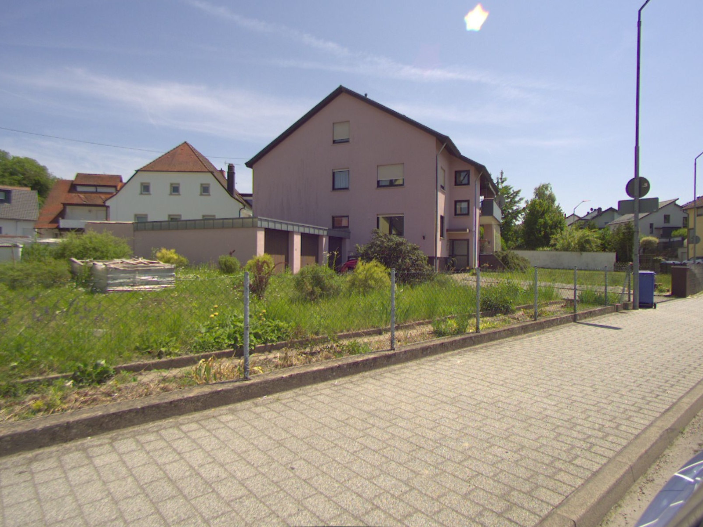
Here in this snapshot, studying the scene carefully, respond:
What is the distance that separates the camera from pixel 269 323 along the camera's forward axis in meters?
6.47

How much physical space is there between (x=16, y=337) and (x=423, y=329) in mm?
6087

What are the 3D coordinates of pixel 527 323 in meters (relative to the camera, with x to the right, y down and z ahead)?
(3.18, 1.05, 8.00)

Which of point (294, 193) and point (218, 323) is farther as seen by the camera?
point (294, 193)

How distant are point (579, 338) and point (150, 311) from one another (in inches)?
280

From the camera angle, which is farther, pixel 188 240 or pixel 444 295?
pixel 188 240

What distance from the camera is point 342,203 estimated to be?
27.1 m

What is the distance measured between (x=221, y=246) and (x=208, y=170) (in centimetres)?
2852

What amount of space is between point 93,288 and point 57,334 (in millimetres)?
5297

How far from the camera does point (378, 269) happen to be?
1041cm

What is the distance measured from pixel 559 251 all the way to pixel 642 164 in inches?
1268

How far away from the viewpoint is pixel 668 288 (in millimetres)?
18879

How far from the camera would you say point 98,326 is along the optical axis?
17.8 feet

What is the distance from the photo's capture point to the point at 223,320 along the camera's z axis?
6085mm

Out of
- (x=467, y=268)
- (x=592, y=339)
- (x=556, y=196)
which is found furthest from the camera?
(x=556, y=196)

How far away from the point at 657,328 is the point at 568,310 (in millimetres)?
1668

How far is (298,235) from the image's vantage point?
69.2ft

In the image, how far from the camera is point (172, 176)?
44.5m

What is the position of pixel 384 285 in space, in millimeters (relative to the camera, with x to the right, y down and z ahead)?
(769, 487, 10297)

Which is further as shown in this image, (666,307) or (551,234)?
(551,234)

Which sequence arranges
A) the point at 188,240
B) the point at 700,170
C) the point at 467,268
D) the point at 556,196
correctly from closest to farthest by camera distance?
the point at 188,240 → the point at 467,268 → the point at 700,170 → the point at 556,196

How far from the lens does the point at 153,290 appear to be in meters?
9.84

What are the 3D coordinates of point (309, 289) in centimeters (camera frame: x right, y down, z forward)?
(-87, 52, 913)
